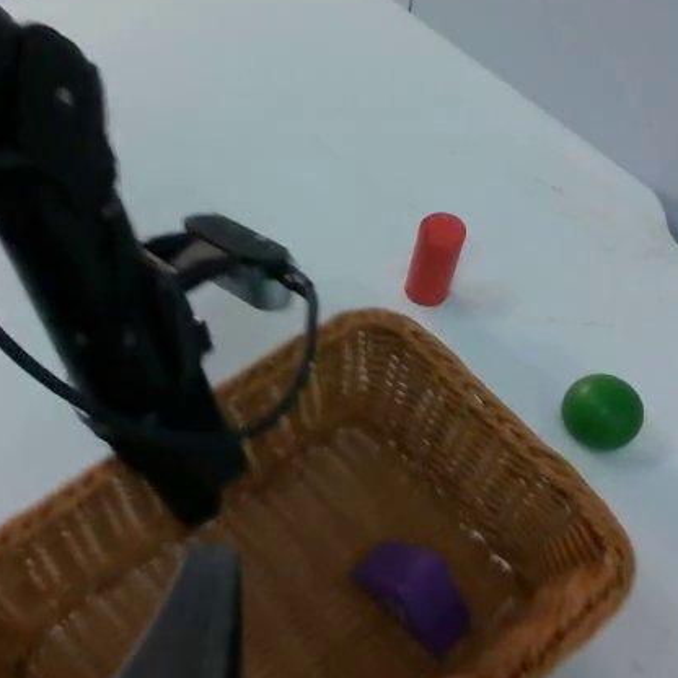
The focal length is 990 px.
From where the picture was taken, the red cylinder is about 63.1 centimeters away.
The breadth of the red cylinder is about 2.7 centimeters.
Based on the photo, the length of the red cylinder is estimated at 6.4 centimeters.
